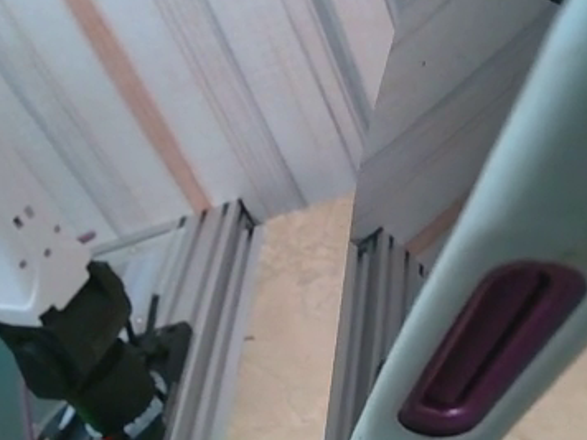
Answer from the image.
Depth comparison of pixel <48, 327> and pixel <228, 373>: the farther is pixel <228, 373>.
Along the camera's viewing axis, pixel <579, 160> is 3.9 centimetres out.
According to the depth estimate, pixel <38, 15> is 69.8 centimetres from the camera.
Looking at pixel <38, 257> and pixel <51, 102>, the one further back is pixel <51, 102>.
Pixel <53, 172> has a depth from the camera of 80.1 centimetres.
